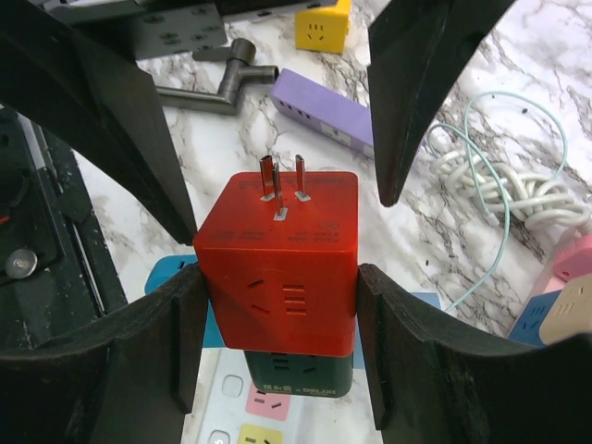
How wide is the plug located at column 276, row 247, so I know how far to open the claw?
Looks like 0.056 m.

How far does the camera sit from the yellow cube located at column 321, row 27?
Somewhere near 0.402 m.

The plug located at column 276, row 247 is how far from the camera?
Maybe 0.125 m.

